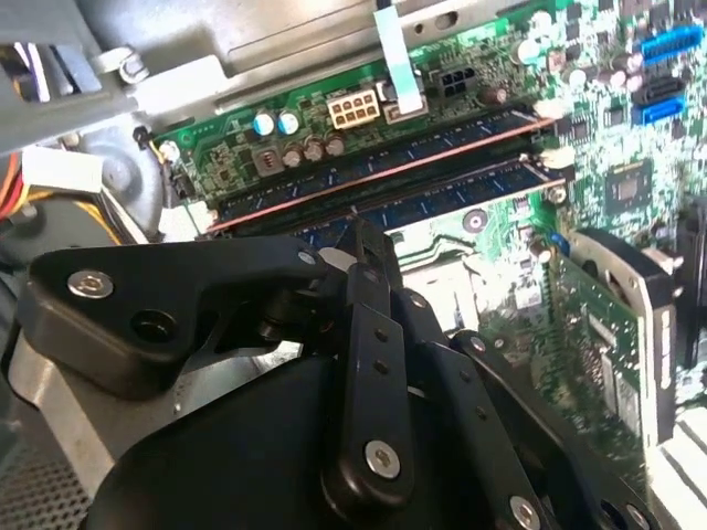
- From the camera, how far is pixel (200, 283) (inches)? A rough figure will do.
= 3
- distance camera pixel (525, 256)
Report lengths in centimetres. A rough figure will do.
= 22
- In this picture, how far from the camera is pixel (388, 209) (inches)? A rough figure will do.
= 7
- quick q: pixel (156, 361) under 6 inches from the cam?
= yes
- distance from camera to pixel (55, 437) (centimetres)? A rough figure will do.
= 7
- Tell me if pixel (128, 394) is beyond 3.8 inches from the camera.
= no
